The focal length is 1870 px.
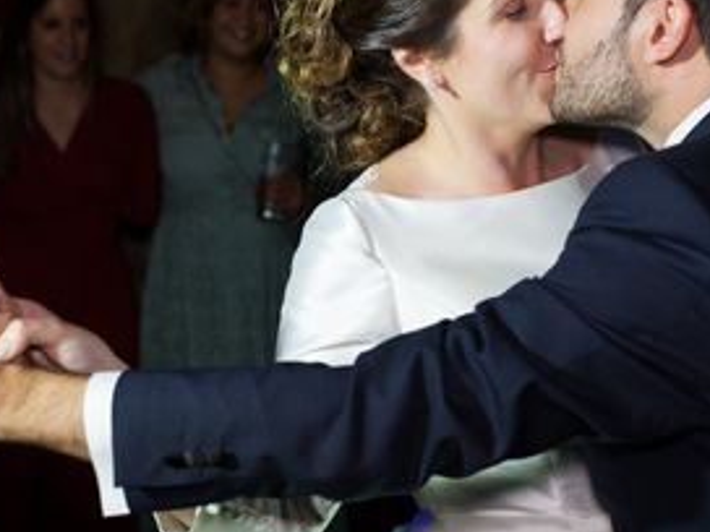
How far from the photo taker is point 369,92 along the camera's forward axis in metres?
2.30

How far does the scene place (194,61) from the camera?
4021mm

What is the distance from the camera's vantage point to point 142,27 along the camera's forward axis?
4790mm

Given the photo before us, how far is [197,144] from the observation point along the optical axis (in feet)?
12.9

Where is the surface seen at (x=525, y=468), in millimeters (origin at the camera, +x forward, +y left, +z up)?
(1944, -178, -211)

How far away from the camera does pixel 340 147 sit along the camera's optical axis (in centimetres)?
236

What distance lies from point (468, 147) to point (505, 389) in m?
0.86

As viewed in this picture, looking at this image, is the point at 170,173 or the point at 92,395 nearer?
the point at 92,395

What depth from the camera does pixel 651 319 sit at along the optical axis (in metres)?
1.34

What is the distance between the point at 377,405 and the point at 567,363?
14cm

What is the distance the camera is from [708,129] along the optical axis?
1487mm

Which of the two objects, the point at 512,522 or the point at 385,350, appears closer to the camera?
the point at 385,350

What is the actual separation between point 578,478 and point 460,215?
33 centimetres

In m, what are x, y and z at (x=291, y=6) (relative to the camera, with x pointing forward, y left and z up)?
(2.36, 0.08, 0.33)

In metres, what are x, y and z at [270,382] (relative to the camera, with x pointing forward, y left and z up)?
(1.38, 0.06, -0.09)

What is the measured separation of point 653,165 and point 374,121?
941mm

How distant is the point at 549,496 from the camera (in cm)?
194

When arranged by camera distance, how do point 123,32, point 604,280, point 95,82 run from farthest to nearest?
point 123,32 > point 95,82 > point 604,280

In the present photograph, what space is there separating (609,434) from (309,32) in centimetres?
106

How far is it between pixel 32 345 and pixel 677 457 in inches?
21.1

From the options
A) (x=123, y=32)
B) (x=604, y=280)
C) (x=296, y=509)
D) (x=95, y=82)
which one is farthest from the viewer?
(x=123, y=32)

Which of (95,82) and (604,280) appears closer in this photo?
(604,280)

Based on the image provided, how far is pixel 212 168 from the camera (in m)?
3.93
